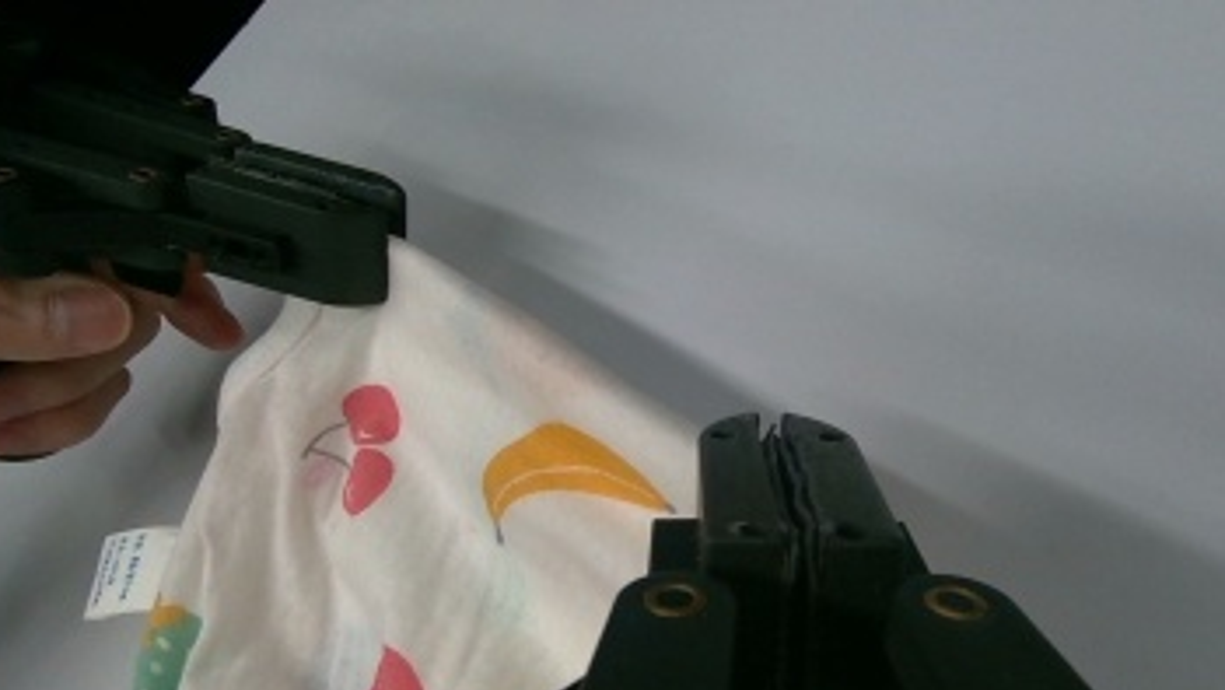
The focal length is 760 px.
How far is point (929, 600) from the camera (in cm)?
6.8
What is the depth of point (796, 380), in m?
0.159
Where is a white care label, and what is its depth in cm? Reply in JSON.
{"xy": [134, 551], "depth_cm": 24.1}
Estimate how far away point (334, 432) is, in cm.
17.6
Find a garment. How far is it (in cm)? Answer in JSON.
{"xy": [442, 478], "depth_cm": 16.1}
